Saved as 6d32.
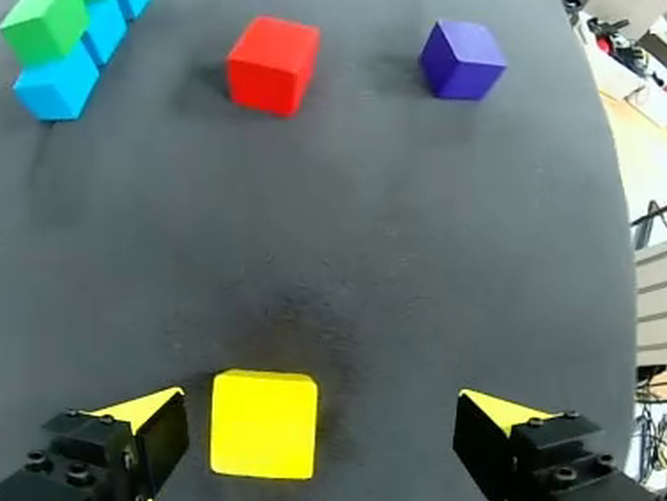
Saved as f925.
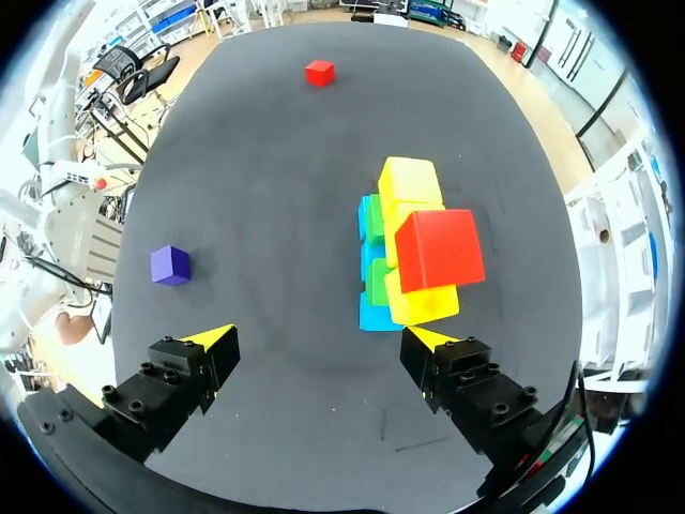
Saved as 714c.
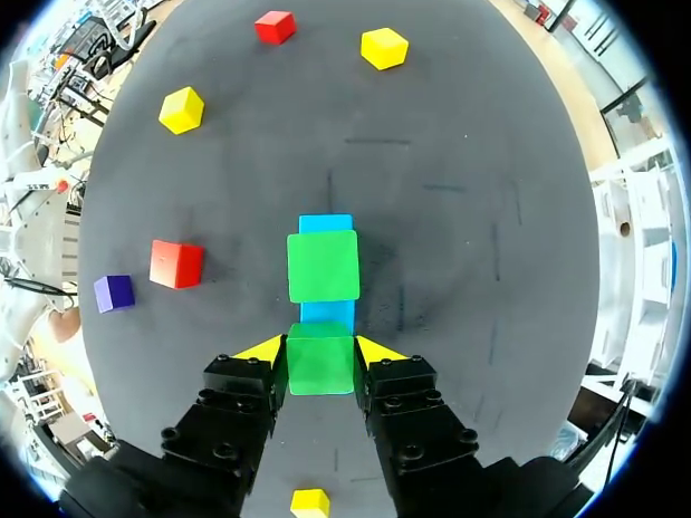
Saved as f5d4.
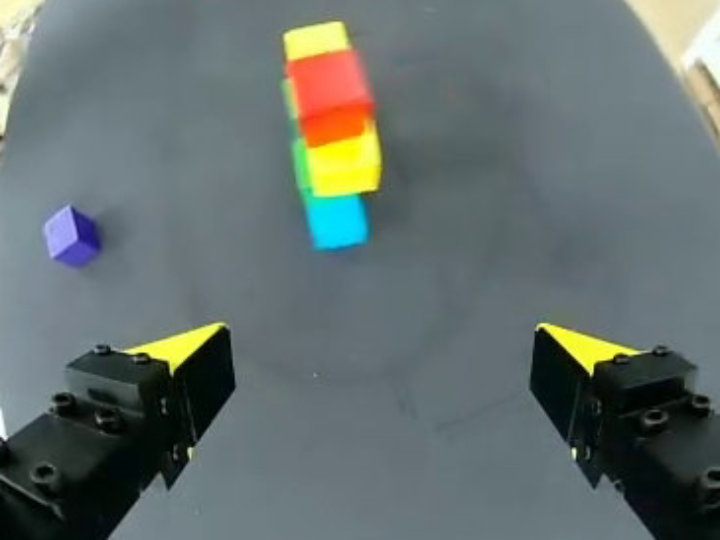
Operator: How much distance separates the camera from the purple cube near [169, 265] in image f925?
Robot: 171 mm
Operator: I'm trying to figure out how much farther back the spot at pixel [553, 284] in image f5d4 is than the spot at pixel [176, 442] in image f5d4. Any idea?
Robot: 174 mm
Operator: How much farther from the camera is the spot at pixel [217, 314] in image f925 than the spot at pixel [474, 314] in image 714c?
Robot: 31 mm
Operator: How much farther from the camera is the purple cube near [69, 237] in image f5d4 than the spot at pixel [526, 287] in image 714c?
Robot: 87 mm
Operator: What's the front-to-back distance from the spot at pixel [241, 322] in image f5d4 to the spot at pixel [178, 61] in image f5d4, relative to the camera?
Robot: 46 mm
